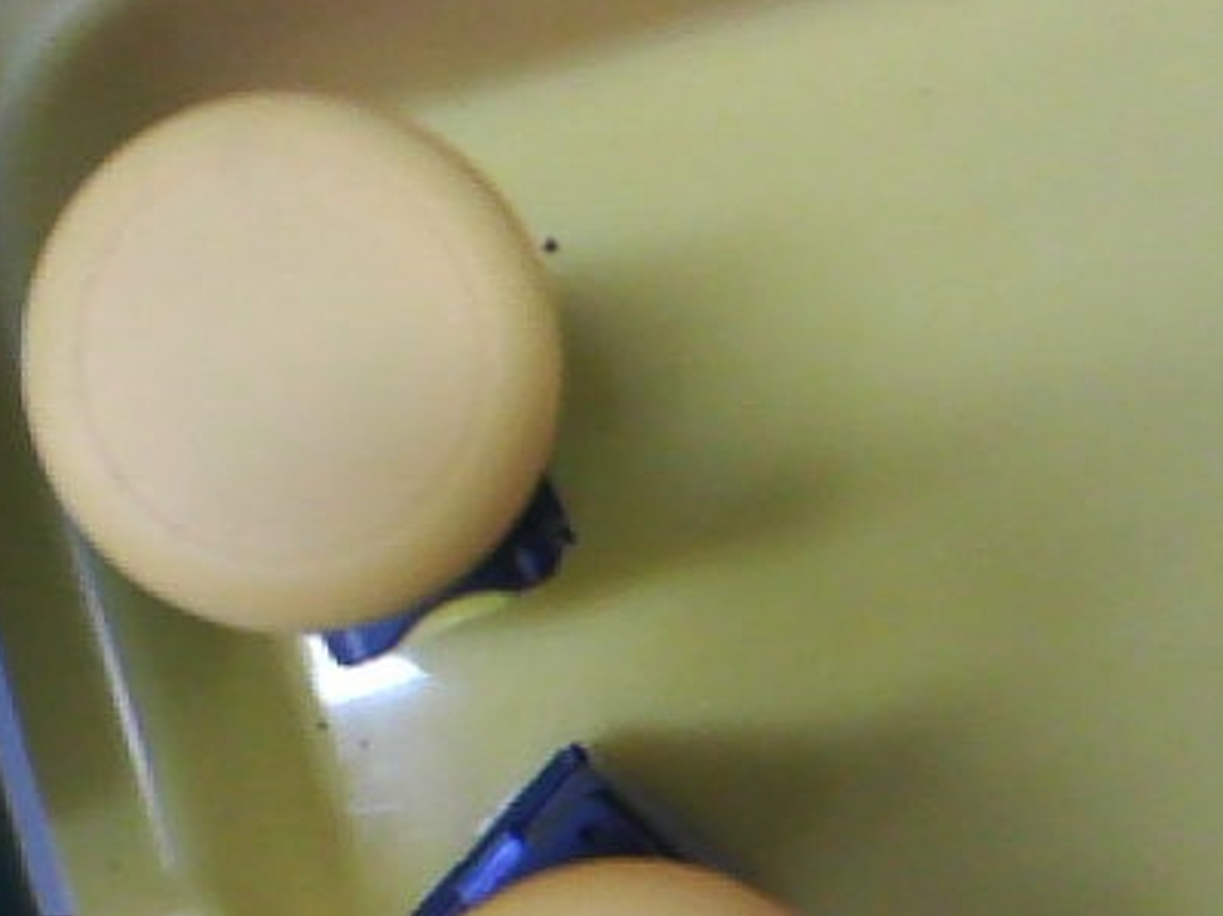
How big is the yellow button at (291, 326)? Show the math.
Physical size ~ 3.8 cm
Edge pixels: (291, 96), (291, 629)
Apparent size = 629 - 96 = 533 px
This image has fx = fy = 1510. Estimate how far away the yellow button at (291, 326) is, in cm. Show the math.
Depth = focal length * physical size / apparent size = 1510 * 3.8 / 533 = 10.8 cm
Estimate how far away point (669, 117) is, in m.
0.186
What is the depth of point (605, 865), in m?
0.113
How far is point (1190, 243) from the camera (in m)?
0.186
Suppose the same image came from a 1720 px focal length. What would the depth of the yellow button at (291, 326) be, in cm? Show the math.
Depth = focal length * physical size / apparent size = 1720 * 3.8 / 533 = 12.3 cm
